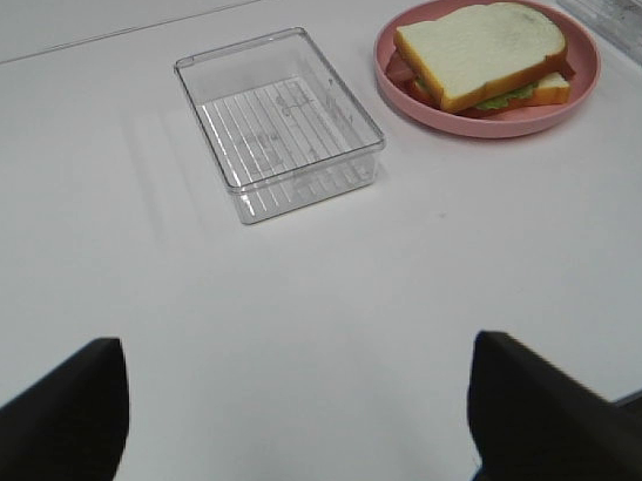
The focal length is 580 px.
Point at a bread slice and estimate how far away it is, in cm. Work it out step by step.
Position in the image: (481, 52)
Endpoints: (418, 73), (550, 21)
Apparent size = sqrt((550 - 418)^2 + (73 - 21)^2) = 142 px
Physical size: about 13.9 cm
Depth = focal length * physical size / apparent size = 580 * 13.9 / 142 = 56.8 cm
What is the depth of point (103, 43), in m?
0.665
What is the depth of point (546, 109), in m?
0.531
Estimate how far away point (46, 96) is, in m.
0.606
